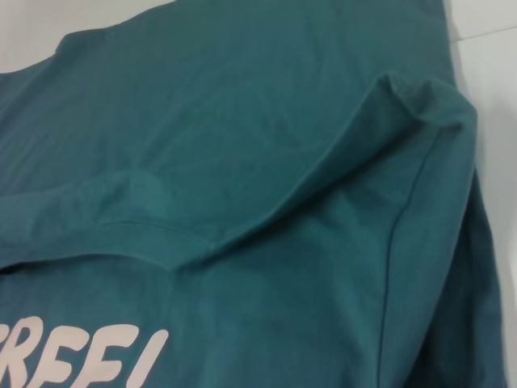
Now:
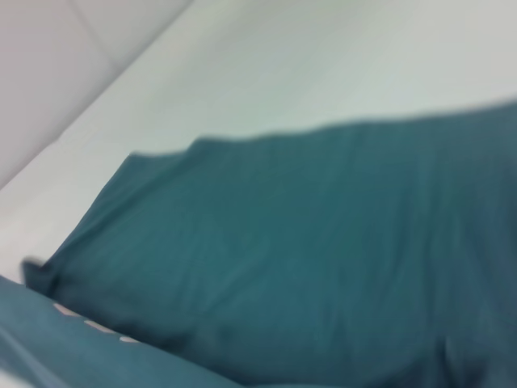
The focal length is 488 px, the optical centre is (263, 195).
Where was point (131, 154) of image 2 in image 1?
out of view
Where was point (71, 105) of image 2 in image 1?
out of view
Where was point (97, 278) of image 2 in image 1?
out of view
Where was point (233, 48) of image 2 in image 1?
[40, 43]
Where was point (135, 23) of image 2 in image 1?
out of view
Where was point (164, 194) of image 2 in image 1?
out of view
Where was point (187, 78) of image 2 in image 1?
out of view
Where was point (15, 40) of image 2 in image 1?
out of view
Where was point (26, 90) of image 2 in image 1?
out of view
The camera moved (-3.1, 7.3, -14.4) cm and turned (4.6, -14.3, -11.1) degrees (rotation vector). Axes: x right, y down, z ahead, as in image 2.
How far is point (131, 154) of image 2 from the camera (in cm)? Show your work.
Match in image 1: out of view, so can't triangulate
Estimated depth ≈ 70.5 cm
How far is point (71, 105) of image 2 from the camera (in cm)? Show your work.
Match in image 1: out of view, so can't triangulate
Estimated depth ≈ 101.1 cm
